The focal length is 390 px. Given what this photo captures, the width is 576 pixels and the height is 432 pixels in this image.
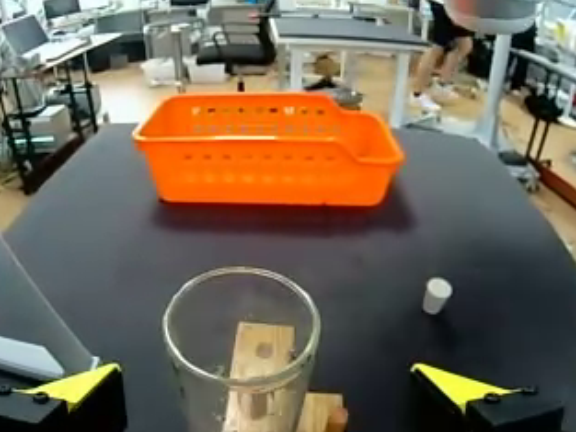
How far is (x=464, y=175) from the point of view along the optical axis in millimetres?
526

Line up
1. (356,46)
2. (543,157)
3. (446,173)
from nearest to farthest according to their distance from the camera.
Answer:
1. (446,173)
2. (356,46)
3. (543,157)

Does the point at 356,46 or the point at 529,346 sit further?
the point at 356,46

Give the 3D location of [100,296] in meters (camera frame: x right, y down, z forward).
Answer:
(-0.170, 0.073, 0.322)

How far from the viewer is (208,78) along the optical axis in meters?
3.475

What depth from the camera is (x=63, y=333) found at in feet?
0.729

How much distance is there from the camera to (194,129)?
52.9cm

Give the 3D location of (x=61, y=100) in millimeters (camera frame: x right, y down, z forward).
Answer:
(-1607, -851, 2380)

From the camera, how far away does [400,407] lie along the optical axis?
247mm

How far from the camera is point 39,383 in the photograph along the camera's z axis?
23.8 centimetres

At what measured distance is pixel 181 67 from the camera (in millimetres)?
2215

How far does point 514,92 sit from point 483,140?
246.9 cm

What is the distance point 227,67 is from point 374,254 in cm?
253.2

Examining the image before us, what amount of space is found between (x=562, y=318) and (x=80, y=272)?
1.577 ft

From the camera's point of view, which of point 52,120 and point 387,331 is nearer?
point 387,331

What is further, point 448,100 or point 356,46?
point 448,100

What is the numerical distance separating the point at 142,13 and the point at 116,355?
5067 mm

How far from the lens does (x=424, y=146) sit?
59.9 centimetres

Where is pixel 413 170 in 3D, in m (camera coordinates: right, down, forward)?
(0.176, -0.065, 0.530)

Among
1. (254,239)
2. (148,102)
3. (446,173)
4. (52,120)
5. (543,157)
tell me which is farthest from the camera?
(148,102)

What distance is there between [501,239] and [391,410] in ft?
0.858

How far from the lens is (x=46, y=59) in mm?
1494

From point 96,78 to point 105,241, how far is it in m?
4.444
